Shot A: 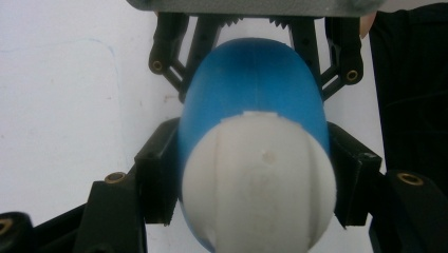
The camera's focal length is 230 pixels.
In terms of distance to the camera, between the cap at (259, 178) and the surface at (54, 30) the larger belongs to the surface at (54, 30).
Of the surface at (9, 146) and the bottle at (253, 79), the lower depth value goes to the bottle at (253, 79).
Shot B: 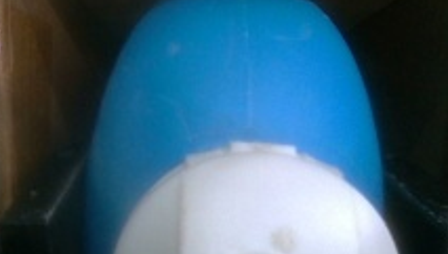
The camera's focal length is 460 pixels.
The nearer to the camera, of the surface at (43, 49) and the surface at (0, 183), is the surface at (0, 183).
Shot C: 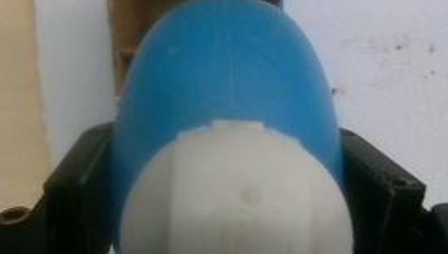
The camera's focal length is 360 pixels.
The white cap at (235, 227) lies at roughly 55mm from the camera.
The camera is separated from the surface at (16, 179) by 384mm.
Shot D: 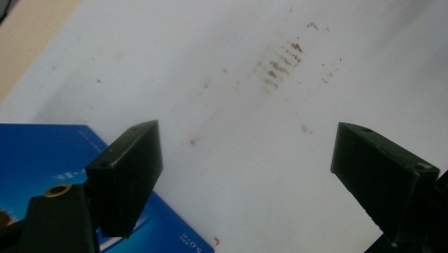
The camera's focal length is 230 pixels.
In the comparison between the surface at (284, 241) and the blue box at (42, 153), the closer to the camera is the blue box at (42, 153).
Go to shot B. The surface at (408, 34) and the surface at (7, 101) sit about 87mm from each other.
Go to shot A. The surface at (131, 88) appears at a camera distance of 274mm.
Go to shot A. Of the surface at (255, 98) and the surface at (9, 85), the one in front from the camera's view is the surface at (255, 98).
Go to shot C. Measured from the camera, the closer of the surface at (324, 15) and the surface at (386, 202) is the surface at (386, 202).
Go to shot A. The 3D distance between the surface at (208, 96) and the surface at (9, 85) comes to 332mm.
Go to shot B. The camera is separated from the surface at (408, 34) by 109mm.
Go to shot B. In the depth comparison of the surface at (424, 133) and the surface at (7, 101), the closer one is the surface at (7, 101).
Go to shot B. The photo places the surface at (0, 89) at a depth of 79mm.
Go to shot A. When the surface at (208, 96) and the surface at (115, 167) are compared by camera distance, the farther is the surface at (115, 167).
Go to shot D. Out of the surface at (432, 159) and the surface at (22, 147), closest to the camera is the surface at (22, 147).
